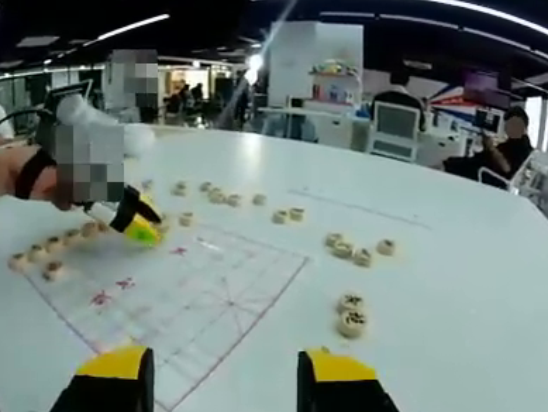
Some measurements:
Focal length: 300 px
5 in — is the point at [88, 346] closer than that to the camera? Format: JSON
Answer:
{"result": false}
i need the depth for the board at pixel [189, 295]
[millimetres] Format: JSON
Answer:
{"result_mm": 274}
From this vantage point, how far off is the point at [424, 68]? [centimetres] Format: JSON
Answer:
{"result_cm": 465.0}
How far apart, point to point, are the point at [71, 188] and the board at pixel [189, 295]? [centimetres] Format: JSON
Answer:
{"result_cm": 17.9}
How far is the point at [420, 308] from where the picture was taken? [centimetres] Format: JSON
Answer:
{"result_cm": 28.0}
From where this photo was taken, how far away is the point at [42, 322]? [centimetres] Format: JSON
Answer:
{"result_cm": 19.7}
